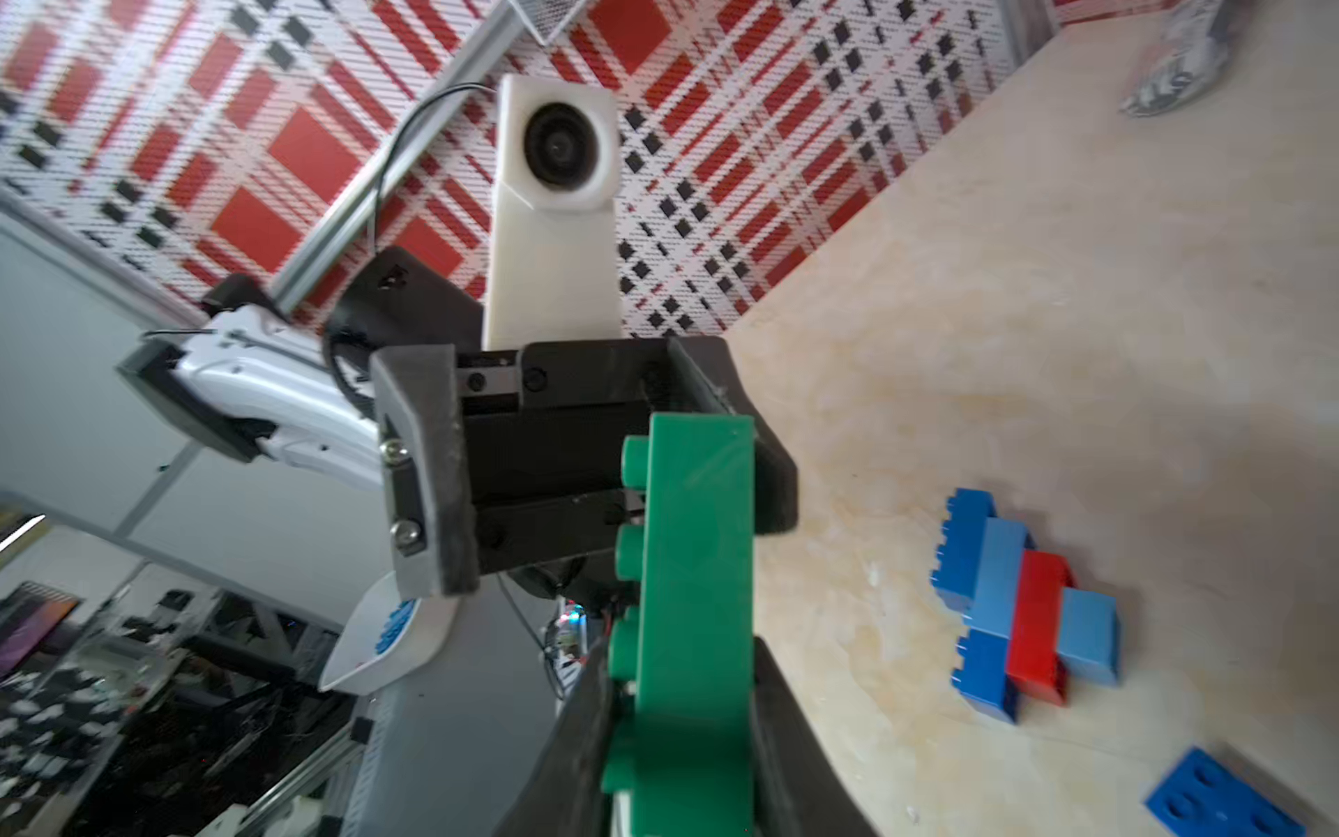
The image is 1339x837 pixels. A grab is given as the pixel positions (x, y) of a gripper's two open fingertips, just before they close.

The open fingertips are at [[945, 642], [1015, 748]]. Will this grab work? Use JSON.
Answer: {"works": true}

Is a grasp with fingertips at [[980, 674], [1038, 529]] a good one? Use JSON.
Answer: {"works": false, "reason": "finger_hits_object"}

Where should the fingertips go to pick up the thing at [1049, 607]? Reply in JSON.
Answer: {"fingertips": [[935, 624], [1097, 580]]}

